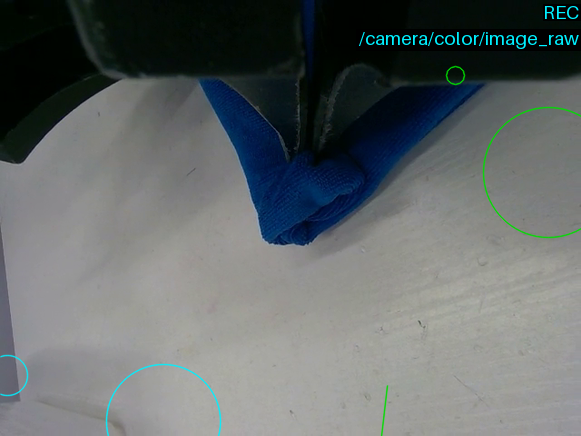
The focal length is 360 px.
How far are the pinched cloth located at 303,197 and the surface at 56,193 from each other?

around 33 cm

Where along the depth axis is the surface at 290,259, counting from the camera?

around 17 cm

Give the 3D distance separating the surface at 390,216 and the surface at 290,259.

around 5 cm

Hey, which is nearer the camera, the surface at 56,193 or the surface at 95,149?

the surface at 95,149

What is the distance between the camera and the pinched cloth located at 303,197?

around 14 cm

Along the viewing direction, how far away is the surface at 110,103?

around 29 cm

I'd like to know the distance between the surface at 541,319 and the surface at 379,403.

around 7 cm

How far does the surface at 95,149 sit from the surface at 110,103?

around 4 cm

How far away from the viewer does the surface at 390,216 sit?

around 14 cm

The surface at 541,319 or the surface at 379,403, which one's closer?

the surface at 541,319

